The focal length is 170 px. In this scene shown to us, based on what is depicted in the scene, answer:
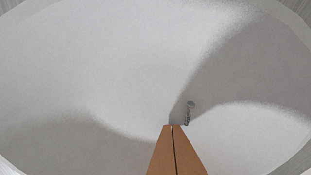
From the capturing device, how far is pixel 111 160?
0.12 metres

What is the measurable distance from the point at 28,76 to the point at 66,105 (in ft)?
0.10

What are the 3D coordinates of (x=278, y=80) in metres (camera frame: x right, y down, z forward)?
(0.051, -0.003, 0.071)

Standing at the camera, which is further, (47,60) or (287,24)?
(47,60)

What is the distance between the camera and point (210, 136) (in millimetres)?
118

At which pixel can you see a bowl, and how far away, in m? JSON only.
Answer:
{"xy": [144, 80], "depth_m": 0.090}

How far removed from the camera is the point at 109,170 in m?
0.12

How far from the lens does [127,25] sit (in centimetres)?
6.2

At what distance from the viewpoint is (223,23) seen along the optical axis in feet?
0.19

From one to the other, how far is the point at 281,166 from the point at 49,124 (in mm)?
200

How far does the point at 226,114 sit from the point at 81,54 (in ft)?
0.28

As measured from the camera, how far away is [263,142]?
98 mm

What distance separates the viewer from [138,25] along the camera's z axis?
6.3cm

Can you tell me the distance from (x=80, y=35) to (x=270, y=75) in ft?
0.25

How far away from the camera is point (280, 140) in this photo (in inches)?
3.53

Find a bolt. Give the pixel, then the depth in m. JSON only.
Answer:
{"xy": [188, 111], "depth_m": 0.101}

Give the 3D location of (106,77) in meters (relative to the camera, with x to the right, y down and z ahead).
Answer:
(-0.025, -0.005, 0.088)
